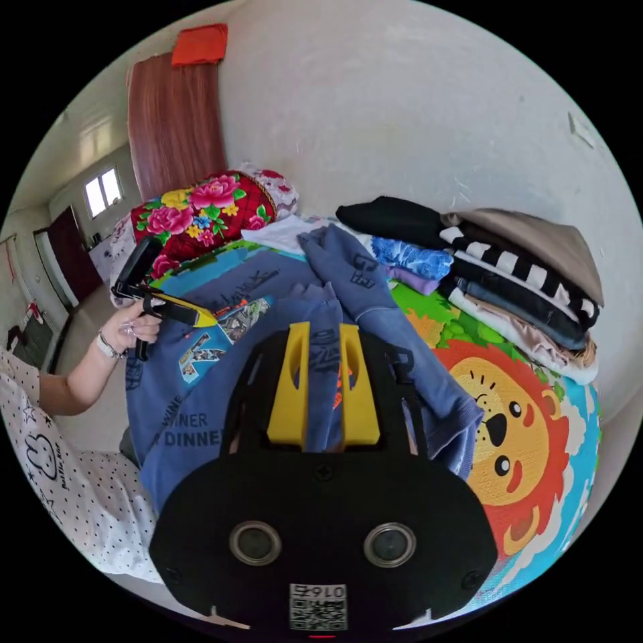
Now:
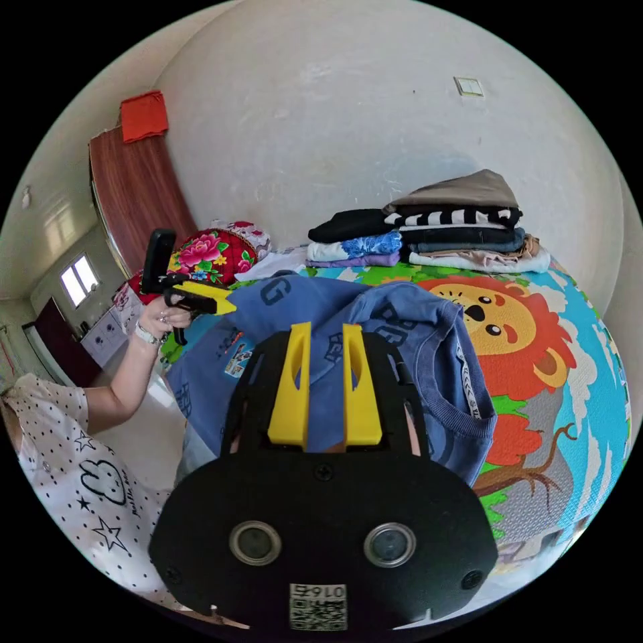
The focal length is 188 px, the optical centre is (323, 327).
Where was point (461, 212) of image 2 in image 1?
[543, 274]
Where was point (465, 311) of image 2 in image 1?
[487, 421]
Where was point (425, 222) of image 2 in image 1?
[493, 262]
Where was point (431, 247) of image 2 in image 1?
[483, 294]
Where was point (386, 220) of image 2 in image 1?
[442, 233]
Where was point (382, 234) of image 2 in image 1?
[430, 250]
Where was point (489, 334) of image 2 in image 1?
[496, 472]
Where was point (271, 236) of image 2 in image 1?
[300, 195]
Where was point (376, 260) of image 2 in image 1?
[407, 279]
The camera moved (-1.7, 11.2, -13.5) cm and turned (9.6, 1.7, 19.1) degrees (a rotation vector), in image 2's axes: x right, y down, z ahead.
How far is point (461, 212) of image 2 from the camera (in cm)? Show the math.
Match in image 1: (543, 274)
Lens distortion: too large to triangulate
Depth ~ 35.2 cm
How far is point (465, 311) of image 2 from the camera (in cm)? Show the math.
Match in image 1: (487, 421)
Lens distortion: too large to triangulate
Depth ~ 31.0 cm
